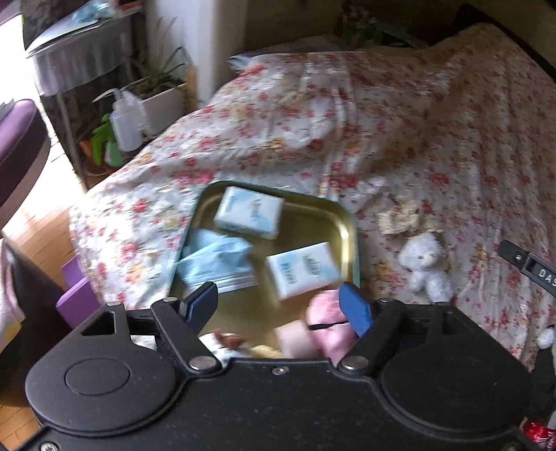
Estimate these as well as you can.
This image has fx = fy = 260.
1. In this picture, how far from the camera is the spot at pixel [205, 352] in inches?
2.5 inches.
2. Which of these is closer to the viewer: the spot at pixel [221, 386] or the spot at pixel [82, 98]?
The spot at pixel [221, 386].
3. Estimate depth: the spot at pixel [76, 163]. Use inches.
22.3 inches.
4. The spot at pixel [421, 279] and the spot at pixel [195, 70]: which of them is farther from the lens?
The spot at pixel [195, 70].
